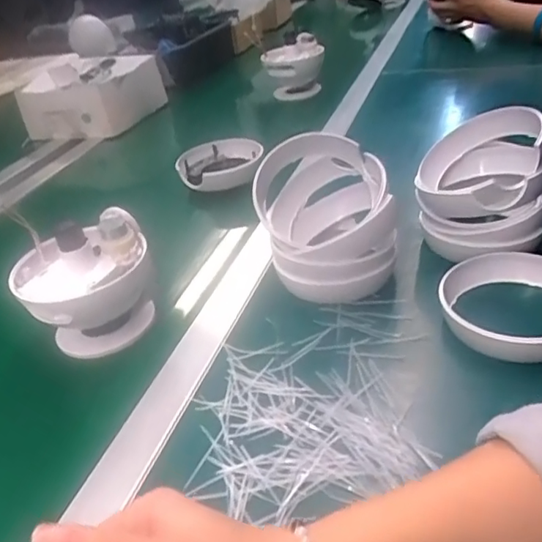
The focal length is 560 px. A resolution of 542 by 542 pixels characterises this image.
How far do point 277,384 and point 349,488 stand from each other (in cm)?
10.3

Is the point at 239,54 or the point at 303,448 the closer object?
the point at 303,448

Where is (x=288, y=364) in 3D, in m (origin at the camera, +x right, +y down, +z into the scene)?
(0.014, 0.075, 0.448)

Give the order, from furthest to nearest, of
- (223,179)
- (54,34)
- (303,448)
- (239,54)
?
(54,34), (239,54), (223,179), (303,448)

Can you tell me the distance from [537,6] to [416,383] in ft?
3.296

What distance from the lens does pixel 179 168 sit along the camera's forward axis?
0.725 metres

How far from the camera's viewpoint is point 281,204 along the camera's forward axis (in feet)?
1.944

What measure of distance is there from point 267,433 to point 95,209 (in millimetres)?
752

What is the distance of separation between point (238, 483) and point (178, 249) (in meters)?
0.794

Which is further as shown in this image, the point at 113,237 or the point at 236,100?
the point at 236,100

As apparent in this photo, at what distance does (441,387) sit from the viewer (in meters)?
0.407

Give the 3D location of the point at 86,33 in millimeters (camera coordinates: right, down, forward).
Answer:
(-453, -582, 1368)

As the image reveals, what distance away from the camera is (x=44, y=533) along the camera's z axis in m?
0.201

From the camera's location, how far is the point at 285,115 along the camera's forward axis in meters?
1.464

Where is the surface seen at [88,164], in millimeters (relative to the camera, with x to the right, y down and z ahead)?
(-313, -184, 965)

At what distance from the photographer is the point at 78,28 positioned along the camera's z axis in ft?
4.536

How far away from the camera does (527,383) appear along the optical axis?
40.5 centimetres

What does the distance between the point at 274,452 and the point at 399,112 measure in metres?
0.601

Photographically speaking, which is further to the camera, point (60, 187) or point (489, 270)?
point (60, 187)

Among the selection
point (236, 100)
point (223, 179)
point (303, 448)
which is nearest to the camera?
point (303, 448)

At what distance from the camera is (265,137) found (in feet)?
5.114

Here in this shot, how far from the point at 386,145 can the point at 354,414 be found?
542 millimetres

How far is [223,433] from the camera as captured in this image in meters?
0.399
